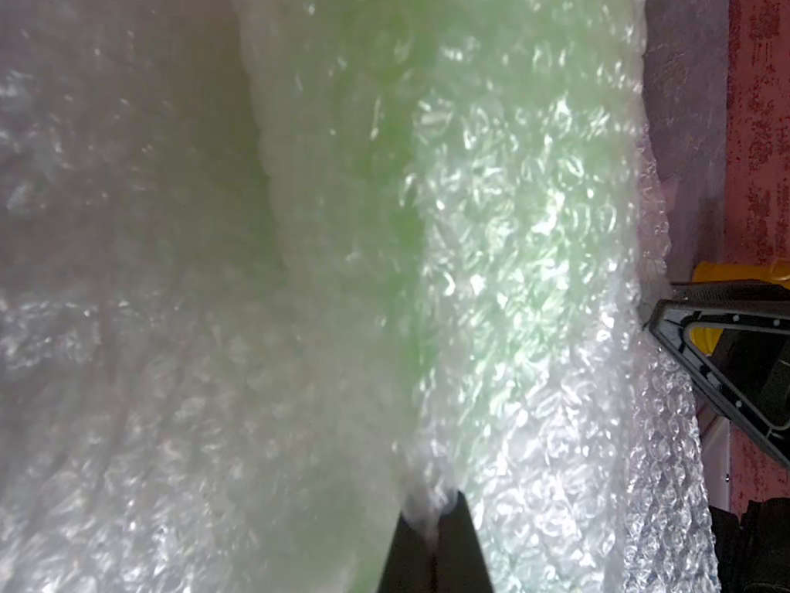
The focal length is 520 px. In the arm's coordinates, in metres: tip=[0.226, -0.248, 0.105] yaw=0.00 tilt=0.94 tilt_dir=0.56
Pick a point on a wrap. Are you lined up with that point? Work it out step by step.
Wrap: at (433, 499)
Where the gripper would land, going straight down: (237, 418)
Offset right in the image ≈ -0.008 m (measured in the arm's xy plane; from this camera angle, the point appears right of the landing spot)
Offset up in the image ≈ 0.009 m (measured in the arm's xy plane; from this camera angle, the point appears below the landing spot)
Image right, in the arm's axes = (cos(yaw), sin(yaw)) = (cos(0.00), sin(0.00)) = (1.000, 0.000)
Image up, in the arm's axes = (-sin(yaw), cos(yaw)) = (0.000, 1.000)
Move = offset right · image right + offset up · image up = -0.008 · (1.000, 0.000) + 0.009 · (0.000, 1.000) = (-0.008, 0.009) m
Goal = tip + move = (0.226, -0.248) + (-0.008, 0.009) = (0.218, -0.239) m
Distance to move = √((-0.008)² + 0.009²) = 0.012 m
Lined up (within 0.02 m)? 0.012 < 0.02, so yes
